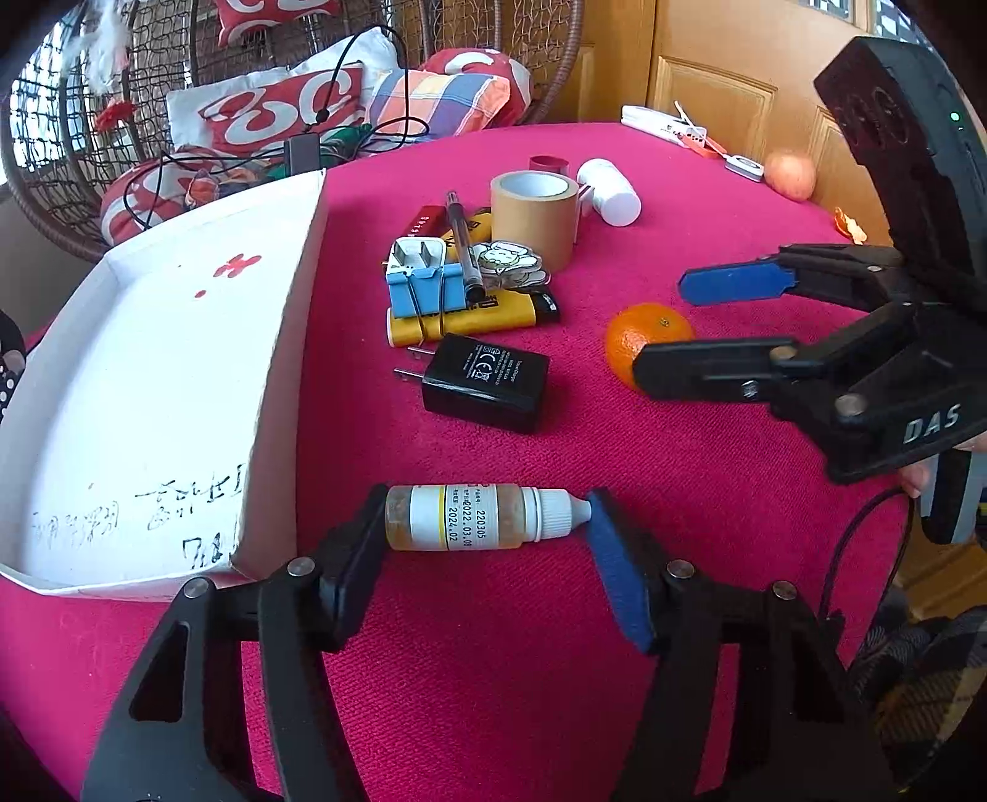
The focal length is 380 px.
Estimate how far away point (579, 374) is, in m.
0.161
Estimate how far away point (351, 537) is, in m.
0.086
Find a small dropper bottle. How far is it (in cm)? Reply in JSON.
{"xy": [423, 516], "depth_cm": 10.3}
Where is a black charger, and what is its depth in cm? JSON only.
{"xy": [470, 380], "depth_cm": 13.3}
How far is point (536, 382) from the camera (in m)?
0.134
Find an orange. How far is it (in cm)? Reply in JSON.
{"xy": [642, 324], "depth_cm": 13.9}
